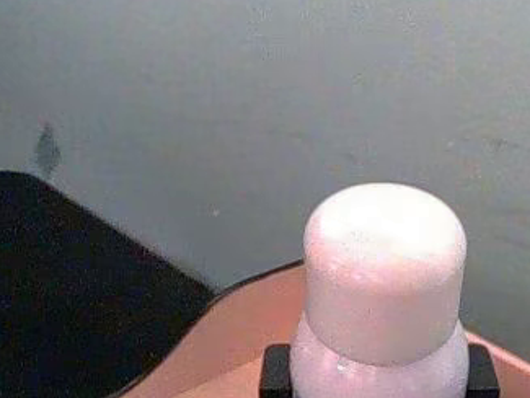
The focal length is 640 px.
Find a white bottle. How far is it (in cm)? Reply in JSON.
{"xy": [377, 361], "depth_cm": 12.8}
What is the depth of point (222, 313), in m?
0.361
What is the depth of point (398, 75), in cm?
44.3
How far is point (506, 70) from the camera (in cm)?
39.1
